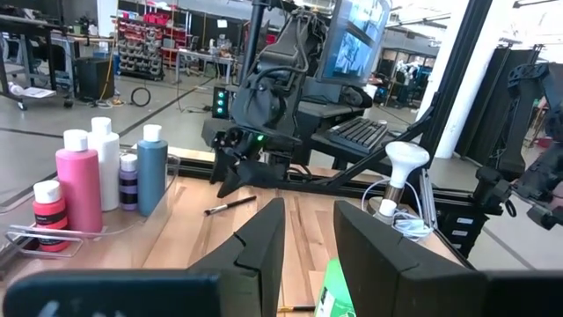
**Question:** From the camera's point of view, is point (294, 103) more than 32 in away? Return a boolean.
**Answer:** false

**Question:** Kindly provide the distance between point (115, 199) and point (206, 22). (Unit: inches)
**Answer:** 206.9 in

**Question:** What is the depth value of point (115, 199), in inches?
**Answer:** 20.1 in

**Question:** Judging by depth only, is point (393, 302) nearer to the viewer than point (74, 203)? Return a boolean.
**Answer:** true

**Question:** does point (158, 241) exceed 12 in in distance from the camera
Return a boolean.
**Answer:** true

